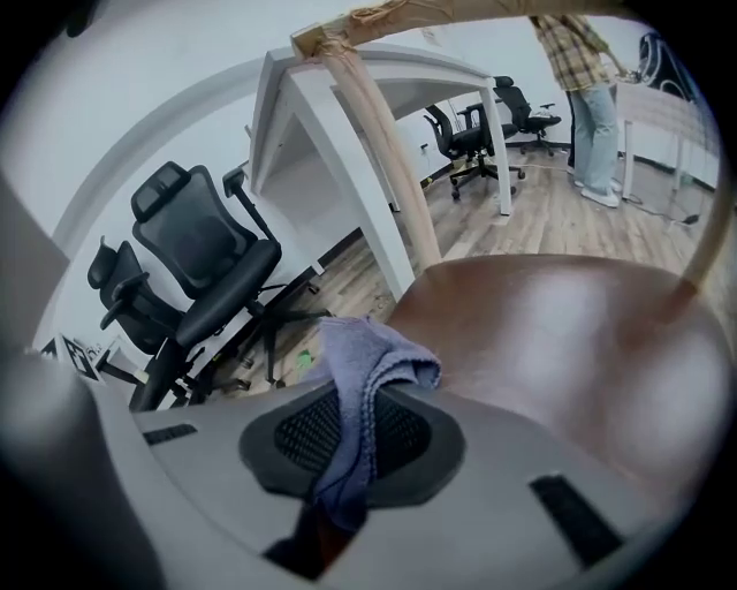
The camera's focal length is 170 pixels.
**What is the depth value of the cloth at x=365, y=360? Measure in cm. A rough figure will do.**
approximately 9cm

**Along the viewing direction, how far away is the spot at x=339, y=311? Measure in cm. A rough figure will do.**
approximately 89cm

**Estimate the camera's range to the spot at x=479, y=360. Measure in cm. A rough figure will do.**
approximately 10cm

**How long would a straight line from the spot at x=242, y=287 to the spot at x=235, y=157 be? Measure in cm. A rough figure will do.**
approximately 88cm

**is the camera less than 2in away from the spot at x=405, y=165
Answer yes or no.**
no

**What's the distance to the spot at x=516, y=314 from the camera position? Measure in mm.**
approximately 106mm

